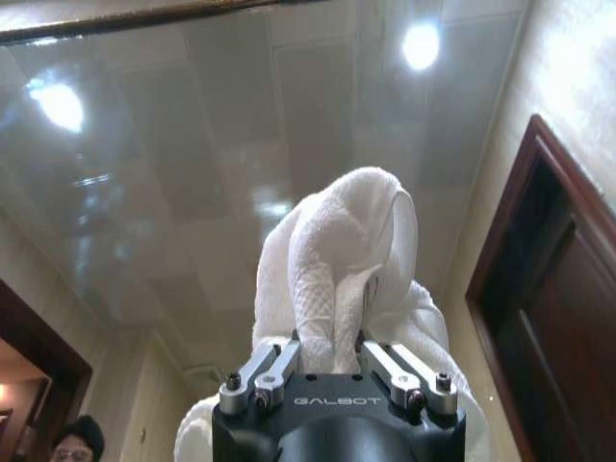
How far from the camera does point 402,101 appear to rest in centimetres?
118.9

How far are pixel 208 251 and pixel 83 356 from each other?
0.88m

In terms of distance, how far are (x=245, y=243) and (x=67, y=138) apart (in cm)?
77.7

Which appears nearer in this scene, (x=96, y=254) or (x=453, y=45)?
(x=453, y=45)

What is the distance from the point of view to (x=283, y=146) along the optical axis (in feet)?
4.16

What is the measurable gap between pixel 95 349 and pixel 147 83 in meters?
1.33

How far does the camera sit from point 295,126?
1.22 metres

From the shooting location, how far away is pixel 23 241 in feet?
4.74

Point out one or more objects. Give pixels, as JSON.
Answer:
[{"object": "towel", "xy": [337, 279]}]

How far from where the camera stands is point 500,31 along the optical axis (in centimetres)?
106.8

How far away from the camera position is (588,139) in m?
0.82

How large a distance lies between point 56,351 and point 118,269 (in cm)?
42.1

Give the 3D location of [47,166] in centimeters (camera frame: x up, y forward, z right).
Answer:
(22.0, 125.3, -106.5)

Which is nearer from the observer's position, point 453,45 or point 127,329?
point 453,45

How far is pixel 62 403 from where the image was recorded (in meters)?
1.63

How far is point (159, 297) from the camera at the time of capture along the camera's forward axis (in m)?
1.77

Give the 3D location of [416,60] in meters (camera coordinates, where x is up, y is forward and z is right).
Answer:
(0.475, 1.107, 0.372)
